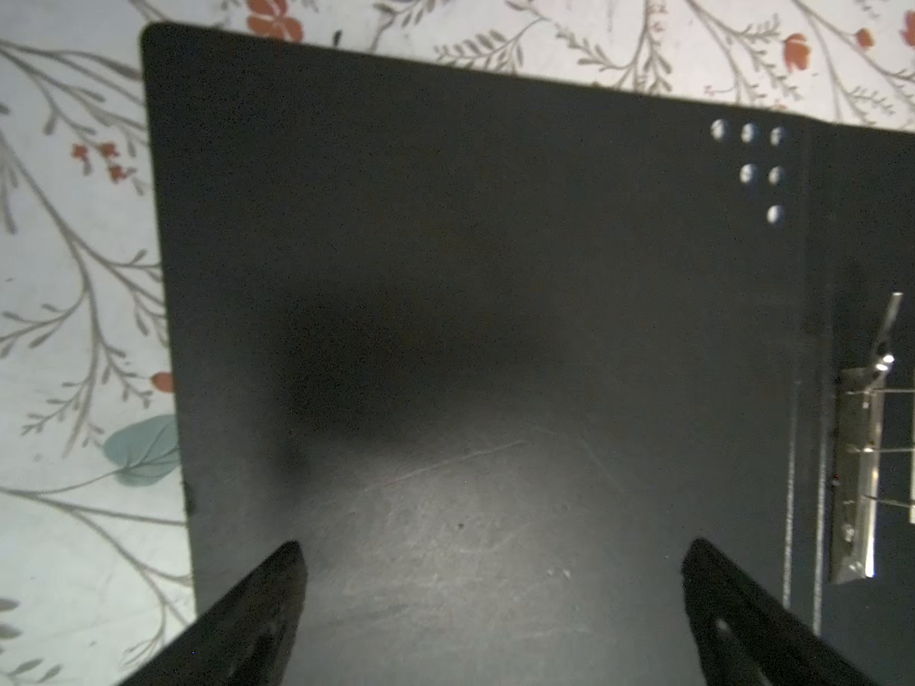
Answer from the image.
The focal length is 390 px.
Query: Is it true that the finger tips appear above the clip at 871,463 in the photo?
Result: No.
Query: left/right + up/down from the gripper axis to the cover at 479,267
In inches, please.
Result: Left 0.1 in, then up 2.0 in.
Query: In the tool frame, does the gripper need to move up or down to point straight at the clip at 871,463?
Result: Down.
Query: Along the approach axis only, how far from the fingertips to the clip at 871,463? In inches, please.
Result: 3.1 in.
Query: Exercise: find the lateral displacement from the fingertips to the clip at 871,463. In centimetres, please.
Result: Right 18.4 cm.
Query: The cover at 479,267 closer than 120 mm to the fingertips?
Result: Yes.
